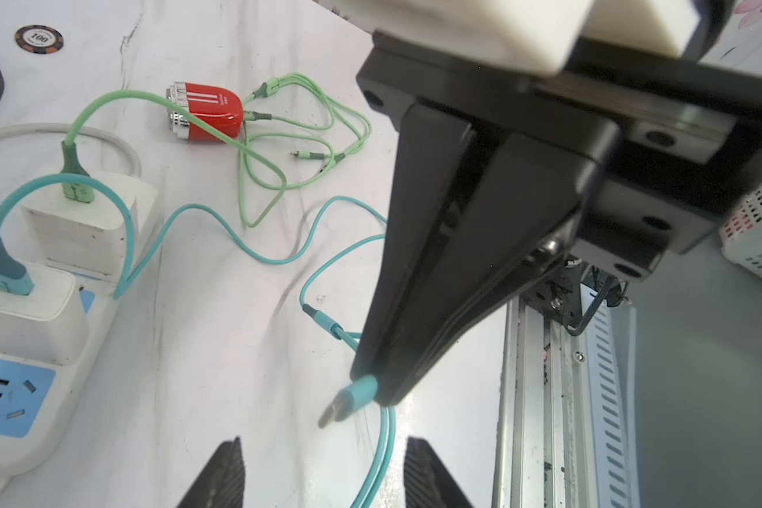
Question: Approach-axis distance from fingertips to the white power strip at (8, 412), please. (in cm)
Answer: ~8.4 cm

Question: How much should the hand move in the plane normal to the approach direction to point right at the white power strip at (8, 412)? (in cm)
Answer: 16.8 cm to the left, then 8.0 cm down

